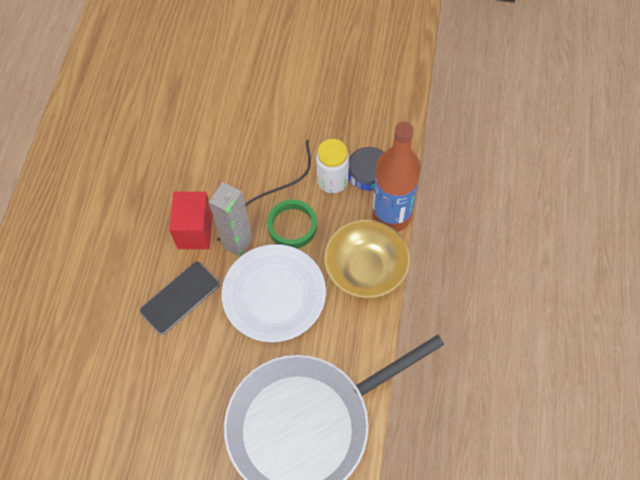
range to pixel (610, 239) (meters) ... 2.4
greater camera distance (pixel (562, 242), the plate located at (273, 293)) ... pixel (562, 242)
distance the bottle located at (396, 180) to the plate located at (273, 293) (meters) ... 0.3
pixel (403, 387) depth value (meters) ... 2.3
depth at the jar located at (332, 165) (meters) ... 1.4
